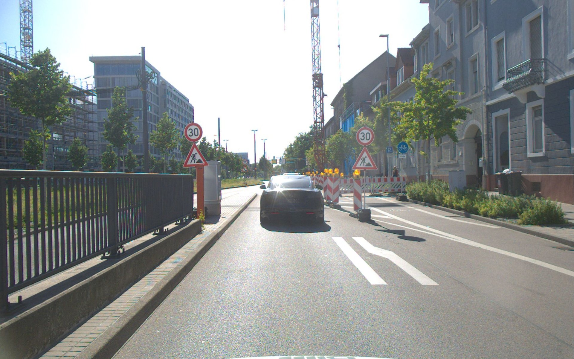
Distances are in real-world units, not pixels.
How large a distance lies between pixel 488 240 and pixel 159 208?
7645 millimetres

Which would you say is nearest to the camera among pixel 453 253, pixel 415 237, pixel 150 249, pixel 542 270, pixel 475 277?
pixel 150 249

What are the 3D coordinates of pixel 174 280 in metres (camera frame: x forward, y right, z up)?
(6.46, -1.57, -1.32)

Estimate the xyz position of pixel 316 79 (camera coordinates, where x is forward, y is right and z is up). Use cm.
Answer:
(6263, 324, 1203)

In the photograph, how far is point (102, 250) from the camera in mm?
5566

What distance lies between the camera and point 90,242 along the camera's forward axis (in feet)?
17.0

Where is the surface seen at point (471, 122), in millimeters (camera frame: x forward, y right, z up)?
(28505, 10628, 3018)

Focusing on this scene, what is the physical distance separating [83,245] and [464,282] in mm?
5155

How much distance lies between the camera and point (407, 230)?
1319 centimetres

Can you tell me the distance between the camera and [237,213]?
661 inches

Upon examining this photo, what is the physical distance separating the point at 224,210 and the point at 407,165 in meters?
28.1

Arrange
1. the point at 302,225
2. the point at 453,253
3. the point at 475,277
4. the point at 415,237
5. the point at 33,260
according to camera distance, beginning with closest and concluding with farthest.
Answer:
the point at 33,260, the point at 475,277, the point at 453,253, the point at 415,237, the point at 302,225

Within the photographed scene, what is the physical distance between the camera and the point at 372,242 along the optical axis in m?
10.9

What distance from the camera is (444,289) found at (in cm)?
658

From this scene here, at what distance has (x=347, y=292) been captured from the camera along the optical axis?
20.8ft

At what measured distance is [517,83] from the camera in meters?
21.4

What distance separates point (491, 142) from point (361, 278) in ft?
70.1

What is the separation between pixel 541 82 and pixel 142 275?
63.7ft

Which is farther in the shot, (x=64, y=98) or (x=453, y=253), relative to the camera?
(x=64, y=98)

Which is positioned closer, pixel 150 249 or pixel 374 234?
pixel 150 249

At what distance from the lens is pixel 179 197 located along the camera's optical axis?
991 centimetres

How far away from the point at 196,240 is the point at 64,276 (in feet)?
16.7
